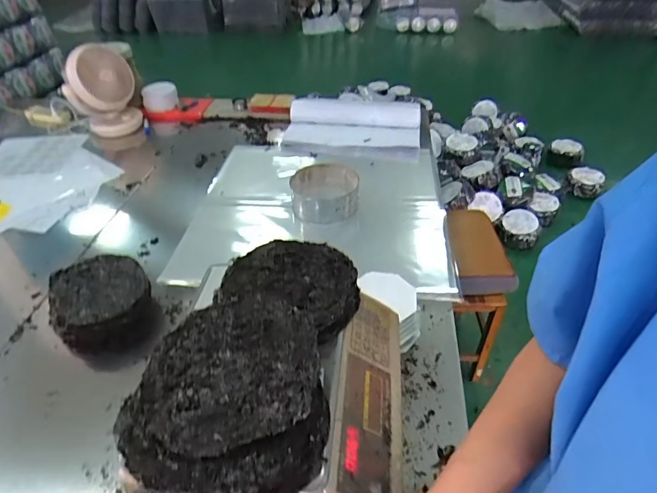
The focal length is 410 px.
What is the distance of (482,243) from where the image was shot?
4.594 feet

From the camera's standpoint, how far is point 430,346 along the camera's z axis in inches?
34.69

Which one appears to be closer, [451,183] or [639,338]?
[639,338]

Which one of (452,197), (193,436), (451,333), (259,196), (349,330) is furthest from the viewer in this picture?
(452,197)

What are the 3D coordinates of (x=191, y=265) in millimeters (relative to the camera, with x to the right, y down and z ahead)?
(-397, 56, 1195)

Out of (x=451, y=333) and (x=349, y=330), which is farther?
(x=451, y=333)

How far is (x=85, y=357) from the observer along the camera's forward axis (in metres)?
0.909

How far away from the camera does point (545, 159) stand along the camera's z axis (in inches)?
96.01

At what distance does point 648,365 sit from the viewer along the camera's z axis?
0.228 m

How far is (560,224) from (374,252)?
1338 millimetres

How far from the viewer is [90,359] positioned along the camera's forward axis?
91.5 cm

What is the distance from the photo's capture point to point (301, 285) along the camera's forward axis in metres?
0.608

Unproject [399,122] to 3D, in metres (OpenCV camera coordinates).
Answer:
(0.282, -0.490, 1.626)

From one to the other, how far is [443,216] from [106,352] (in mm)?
972

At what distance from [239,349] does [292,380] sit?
0.080 meters

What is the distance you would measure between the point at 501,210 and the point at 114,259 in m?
1.716

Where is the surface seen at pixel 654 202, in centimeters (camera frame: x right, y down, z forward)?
(18.7, -2.5, 23.6)

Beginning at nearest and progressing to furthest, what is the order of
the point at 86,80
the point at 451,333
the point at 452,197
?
1. the point at 451,333
2. the point at 86,80
3. the point at 452,197

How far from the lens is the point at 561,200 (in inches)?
86.16

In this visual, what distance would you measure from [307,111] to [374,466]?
1407 millimetres

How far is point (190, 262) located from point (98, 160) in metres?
0.613

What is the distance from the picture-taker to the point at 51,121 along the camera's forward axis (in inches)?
68.26

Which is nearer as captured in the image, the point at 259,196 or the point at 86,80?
the point at 259,196
